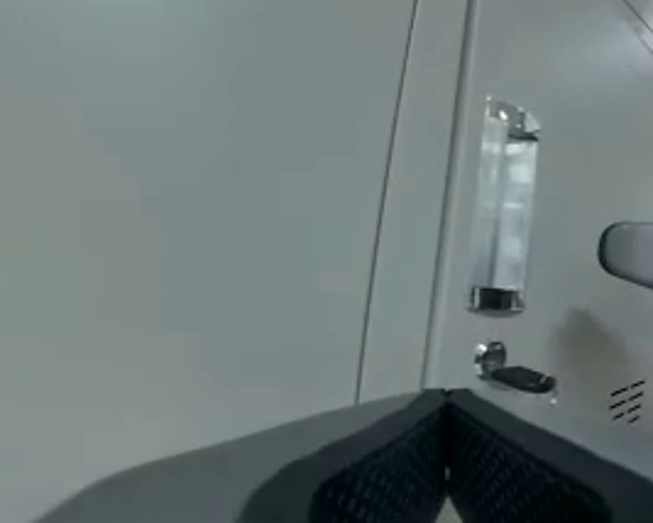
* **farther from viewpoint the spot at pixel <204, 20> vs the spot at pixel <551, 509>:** spot at pixel <204, 20>
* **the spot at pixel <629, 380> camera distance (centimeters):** 23.0
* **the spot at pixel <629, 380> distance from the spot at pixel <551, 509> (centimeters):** 26.2
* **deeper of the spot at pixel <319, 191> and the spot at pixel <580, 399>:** spot at pixel <580, 399>
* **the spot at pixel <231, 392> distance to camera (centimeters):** 13.3
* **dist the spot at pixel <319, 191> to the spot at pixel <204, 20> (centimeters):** 7.5
